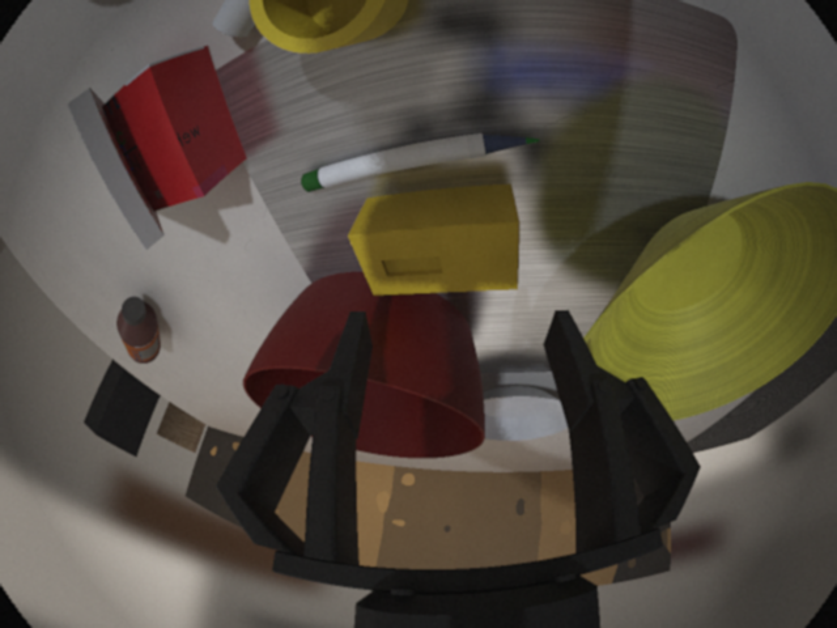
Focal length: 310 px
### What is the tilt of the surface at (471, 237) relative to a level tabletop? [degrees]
~0 degrees.

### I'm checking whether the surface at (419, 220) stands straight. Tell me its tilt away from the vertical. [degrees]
~0 degrees.

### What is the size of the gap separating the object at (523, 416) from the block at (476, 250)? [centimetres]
~14 cm.

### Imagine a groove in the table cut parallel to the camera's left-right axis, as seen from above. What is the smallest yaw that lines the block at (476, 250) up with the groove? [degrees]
~12 degrees.

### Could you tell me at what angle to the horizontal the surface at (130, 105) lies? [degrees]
~0 degrees.

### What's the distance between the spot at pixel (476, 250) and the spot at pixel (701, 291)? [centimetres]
~17 cm.

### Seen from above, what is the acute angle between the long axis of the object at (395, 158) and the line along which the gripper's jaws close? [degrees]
~13 degrees.

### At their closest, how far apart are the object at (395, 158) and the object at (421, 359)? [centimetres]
~6 cm.

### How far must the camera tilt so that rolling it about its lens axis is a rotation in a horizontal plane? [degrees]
~52 degrees.

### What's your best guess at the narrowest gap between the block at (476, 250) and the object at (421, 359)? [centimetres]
~1 cm.

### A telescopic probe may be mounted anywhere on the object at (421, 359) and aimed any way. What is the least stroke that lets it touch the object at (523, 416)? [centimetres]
~2 cm.

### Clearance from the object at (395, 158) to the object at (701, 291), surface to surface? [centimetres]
~6 cm.

